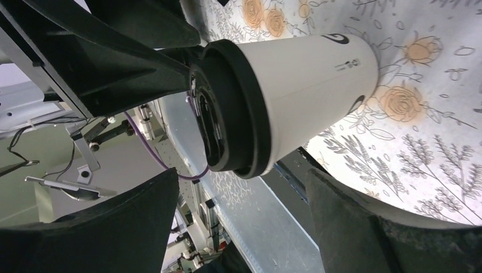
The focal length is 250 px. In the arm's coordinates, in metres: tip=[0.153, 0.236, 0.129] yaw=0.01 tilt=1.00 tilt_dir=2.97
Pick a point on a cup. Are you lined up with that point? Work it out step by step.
Cup: at (277, 88)
Spot straight below the gripper: (243, 168)
Gap right in the image: about -0.002 m
Gap up in the image: about 0.047 m
Image right, in the arm's axes = (cos(yaw), sin(yaw)) = (cos(0.01), sin(0.01)) = (1.000, 0.010)
Image up, in the arm's axes = (-sin(yaw), cos(yaw)) = (-0.010, 1.000)
Move = gap right * image right + gap up * image up = -0.002 * (1.000, 0.010) + 0.047 * (-0.010, 1.000) = (-0.002, 0.047) m
Goal = tip + move = (0.153, 0.236) + (-0.002, 0.047) = (0.151, 0.283) m
Distance to move = sqrt((-0.002)^2 + 0.047^2) = 0.047 m
Lined up (within 0.02 m)? 0.047 >= 0.02, so no
